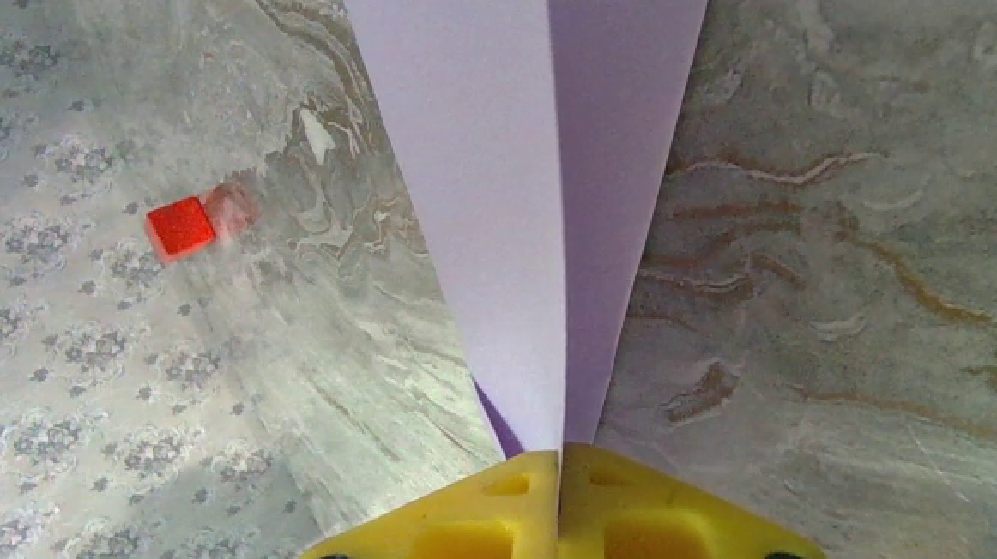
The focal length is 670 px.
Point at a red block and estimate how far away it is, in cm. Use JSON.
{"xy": [181, 228], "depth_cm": 41.3}
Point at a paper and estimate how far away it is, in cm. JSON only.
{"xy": [527, 55], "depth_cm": 9.0}
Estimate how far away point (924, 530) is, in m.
0.094
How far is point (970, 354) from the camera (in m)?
0.078
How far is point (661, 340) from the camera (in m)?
0.122
